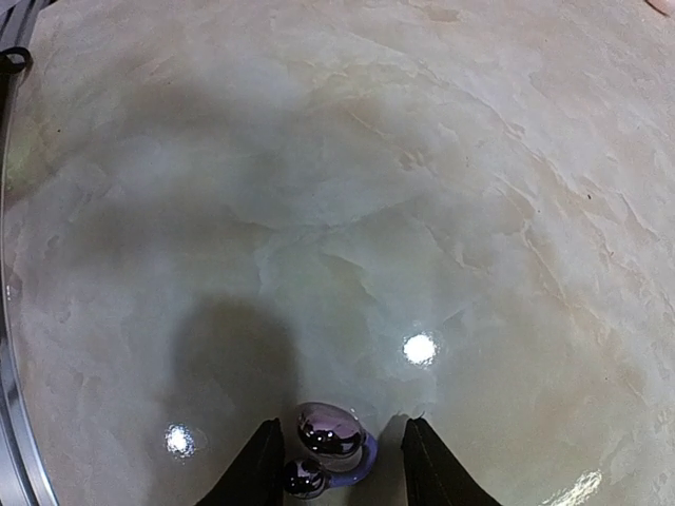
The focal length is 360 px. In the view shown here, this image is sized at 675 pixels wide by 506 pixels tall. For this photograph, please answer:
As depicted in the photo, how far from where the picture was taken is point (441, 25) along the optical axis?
0.149m

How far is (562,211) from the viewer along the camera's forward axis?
4.72 inches

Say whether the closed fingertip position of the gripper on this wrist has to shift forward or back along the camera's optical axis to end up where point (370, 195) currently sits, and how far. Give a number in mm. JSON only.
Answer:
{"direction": "forward", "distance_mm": 26}

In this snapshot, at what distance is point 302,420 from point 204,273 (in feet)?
0.180

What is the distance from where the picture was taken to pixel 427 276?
11.2cm

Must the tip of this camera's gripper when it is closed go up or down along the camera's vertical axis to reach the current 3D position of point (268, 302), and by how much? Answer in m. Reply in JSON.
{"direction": "up", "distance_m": 0.037}

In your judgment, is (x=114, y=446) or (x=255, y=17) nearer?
(x=114, y=446)

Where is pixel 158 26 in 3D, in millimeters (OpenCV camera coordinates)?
(-96, -119, 149)

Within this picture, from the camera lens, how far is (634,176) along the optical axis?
0.416 feet

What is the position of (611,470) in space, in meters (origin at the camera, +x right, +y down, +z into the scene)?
(0.102, 0.082, 0.090)

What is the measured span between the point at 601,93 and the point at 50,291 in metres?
0.270

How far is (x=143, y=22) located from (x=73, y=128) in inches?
2.93

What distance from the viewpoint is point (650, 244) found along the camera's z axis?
0.383ft

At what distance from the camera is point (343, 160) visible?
0.123 meters

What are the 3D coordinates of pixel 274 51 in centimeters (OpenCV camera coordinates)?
(-2.8, -8.8, 14.0)

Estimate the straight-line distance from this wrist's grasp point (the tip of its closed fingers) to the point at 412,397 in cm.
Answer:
2.4

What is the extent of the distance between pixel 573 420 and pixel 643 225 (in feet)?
0.300

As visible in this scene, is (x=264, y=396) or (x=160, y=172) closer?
(x=264, y=396)

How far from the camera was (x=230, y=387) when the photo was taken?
0.328ft

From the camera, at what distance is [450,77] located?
0.451ft

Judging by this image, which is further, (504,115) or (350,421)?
(504,115)

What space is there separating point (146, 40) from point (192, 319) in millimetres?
147

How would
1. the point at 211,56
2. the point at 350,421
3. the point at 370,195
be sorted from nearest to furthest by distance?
the point at 350,421
the point at 370,195
the point at 211,56

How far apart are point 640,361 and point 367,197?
0.414 feet

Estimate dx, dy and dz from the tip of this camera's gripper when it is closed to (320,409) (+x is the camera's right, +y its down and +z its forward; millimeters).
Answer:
(-7, -6, 5)

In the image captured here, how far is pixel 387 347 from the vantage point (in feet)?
0.344

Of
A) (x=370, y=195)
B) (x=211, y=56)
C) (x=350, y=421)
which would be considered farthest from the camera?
(x=211, y=56)
